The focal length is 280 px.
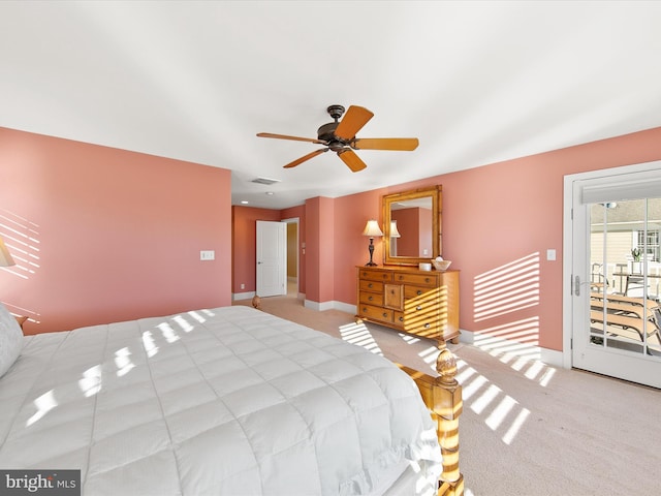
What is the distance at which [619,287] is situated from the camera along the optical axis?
2742 mm

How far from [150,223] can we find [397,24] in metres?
3.17

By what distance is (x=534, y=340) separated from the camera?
3.16 metres

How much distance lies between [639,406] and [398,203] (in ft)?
10.9

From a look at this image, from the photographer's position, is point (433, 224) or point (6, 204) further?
point (433, 224)

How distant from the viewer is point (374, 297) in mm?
4285

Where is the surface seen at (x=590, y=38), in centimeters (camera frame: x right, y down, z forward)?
(136, -110, 148)

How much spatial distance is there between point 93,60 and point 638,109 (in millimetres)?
3805

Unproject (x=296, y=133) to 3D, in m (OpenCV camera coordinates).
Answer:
(-0.32, -1.08, 2.66)

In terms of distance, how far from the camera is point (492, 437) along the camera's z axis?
188 cm

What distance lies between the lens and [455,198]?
385cm

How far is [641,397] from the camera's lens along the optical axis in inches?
92.7

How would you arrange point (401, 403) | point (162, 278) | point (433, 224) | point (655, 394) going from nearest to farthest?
point (401, 403), point (655, 394), point (162, 278), point (433, 224)

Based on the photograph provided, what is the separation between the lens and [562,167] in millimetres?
2982

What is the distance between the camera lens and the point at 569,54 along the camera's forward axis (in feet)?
5.21

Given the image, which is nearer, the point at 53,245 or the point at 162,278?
the point at 53,245

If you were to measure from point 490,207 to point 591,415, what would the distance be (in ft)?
7.44

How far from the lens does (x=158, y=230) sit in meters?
3.33

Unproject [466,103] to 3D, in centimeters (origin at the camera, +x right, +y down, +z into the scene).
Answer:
(101, -107, 211)

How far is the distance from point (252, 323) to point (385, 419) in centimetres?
121

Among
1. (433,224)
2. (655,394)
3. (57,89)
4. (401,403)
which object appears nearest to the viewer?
(401,403)

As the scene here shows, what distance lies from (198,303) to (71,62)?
265cm

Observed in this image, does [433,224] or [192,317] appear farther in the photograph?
[433,224]
